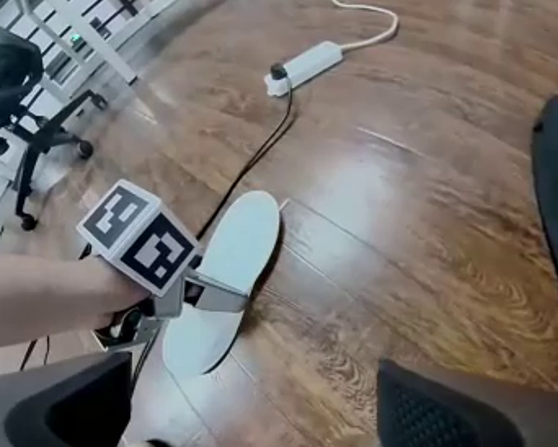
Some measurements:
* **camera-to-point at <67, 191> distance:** 760 millimeters
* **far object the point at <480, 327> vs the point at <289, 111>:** the point at <289, 111>
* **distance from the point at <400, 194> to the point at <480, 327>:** 209 millimeters
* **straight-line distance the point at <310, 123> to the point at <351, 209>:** 210 millimeters
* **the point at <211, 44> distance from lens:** 817 millimeters
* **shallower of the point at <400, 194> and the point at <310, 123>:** the point at <400, 194>
